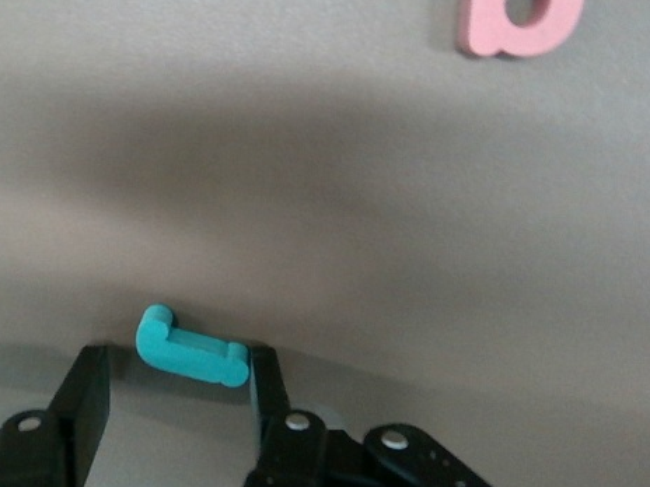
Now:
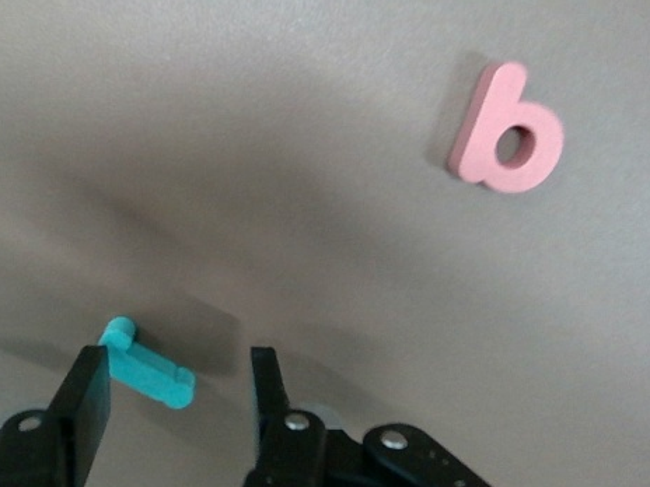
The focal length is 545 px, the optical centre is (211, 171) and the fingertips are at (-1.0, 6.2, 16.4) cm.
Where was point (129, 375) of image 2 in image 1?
[172, 361]
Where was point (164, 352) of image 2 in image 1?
[211, 333]
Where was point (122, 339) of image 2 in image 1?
[157, 327]
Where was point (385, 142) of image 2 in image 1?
[380, 39]
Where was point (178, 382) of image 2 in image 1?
[231, 360]
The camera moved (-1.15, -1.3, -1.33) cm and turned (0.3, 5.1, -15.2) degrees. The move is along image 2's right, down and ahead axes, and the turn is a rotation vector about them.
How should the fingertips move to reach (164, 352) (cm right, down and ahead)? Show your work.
Match in image 1: (211, 333)
Lens distortion: small
With the camera's turn undone = (211, 333) rotated by (-0.3, -5.1, 15.2) degrees = (120, 325)
Disparity in x = 120 - 164 = -44 px
Pixels from centre = 120 - 211 = -91 px
Depth = (focal length * move right - pixels from centre * move ahead) / disparity = (545 * (-1.15) - (-91) * (-1.33)) / (-44) = (-626.75 - 121.03) / (-44) = -747.78 / (-44) = 17.0 cm
Right of the camera = (x - centre x) * depth / focal length = (164 - 211) * 17.0 / 545 = -1.5 cm
Down from the camera = (y - centre y) * depth / focal length = (352 - 171) * 17.0 / 545 = 5.6 cm
Offset = (right, down, depth) - fingertips = (-1.5, 5.6, 17.0) - (-1.0, 6.2, 16.4) = (-0.5, -0.6, 0.6) cm
Between the fingers? maybe
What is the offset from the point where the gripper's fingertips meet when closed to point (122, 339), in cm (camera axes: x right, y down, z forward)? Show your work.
Match in image 1: (157, 327)
Lens distortion: small
With the camera's turn undone = (157, 327) rotated by (-0.3, -5.1, 15.2) degrees = (68, 306)
Disparity in x = 68 - 122 = -54 px
Pixels from centre = 68 - 211 = -143 px
Depth = (focal length * move right - pixels from centre * move ahead) / disparity = (545 * (-1.15) - (-143) * (-1.33)) / (-54) = (-626.75 - 190.19) / (-54) = -816.94 / (-54) = 15.1 cm
Right of the camera = (x - centre x) * depth / focal length = (122 - 211) * 15.1 / 545 = -2.5 cm
Down from the camera = (y - centre y) * depth / focal length = (339 - 171) * 15.1 / 545 = 4.7 cm
Offset = (right, down, depth) - fingertips = (-2.5, 4.7, 15.1) - (-1.0, 6.2, 16.4) = (-1.5, -1.5, -1.3) cm
Between the fingers? maybe
